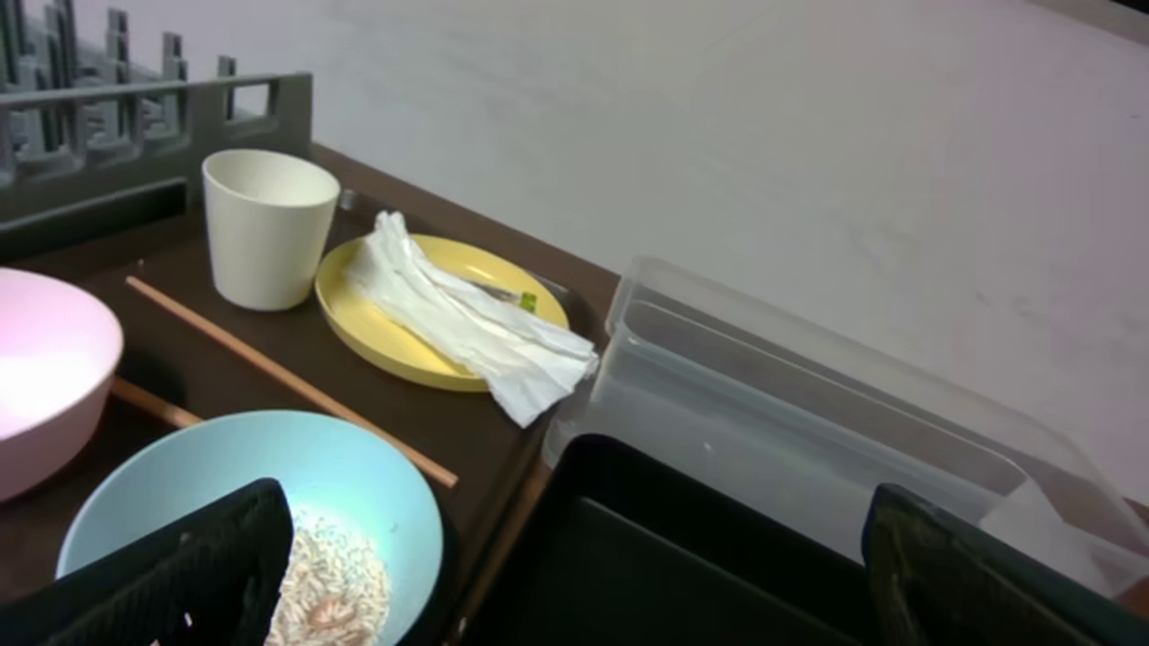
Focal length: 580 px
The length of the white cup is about 9.9 cm.
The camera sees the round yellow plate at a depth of 39.2 cm.
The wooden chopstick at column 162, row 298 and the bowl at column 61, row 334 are 8.9 cm apart.
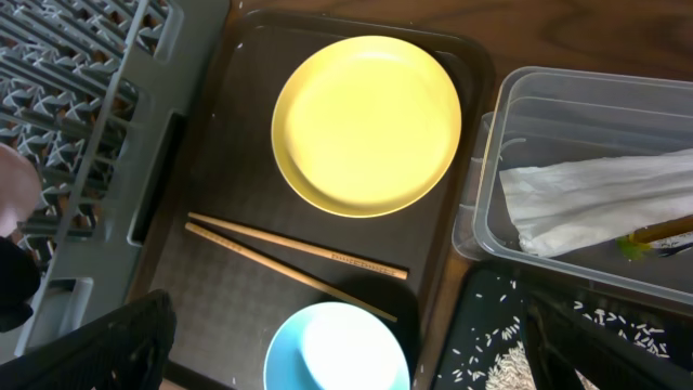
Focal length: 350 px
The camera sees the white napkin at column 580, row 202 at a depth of 29.0 cm.
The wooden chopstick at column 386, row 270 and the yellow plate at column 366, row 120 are 15.1 cm apart.
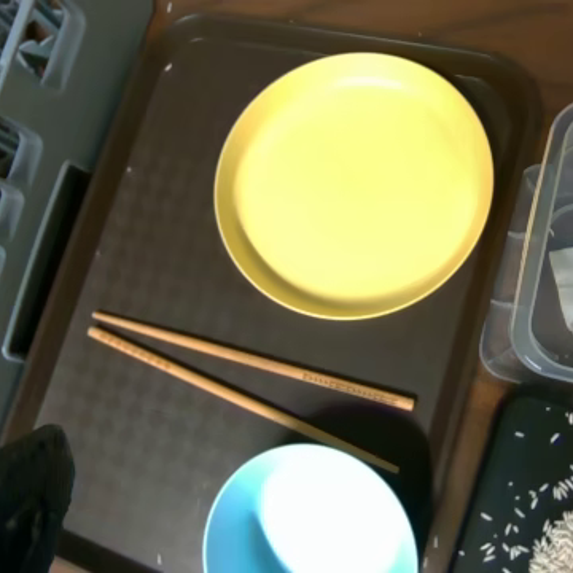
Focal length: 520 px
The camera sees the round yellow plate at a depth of 36.1 cm.
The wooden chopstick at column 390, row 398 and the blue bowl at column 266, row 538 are 11.8 cm apart.
